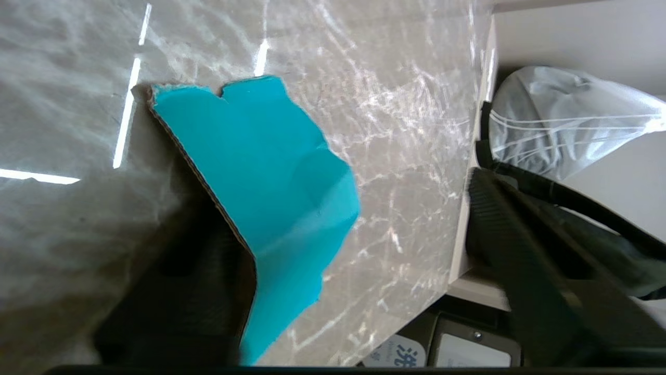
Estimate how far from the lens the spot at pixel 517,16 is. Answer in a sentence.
From where the picture was taken, the spot at pixel 517,16 is about 0.491 m away.

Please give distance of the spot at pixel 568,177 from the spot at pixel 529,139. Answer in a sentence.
The 3D distance between the spot at pixel 568,177 and the spot at pixel 529,139 comes to 0.096 m.

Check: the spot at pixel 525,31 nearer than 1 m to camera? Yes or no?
Yes.

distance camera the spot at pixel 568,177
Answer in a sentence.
The picture puts the spot at pixel 568,177 at a depth of 0.601 m.

